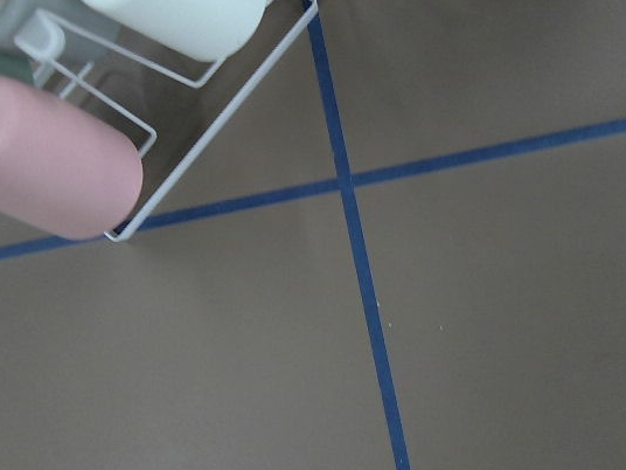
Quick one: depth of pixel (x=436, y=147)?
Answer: 38 centimeters
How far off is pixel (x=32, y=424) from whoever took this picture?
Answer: 41 centimeters
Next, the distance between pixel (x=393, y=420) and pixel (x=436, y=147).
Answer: 19 centimeters
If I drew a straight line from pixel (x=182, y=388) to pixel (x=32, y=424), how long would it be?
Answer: 12 centimeters
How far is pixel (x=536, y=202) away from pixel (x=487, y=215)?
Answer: 3 centimeters
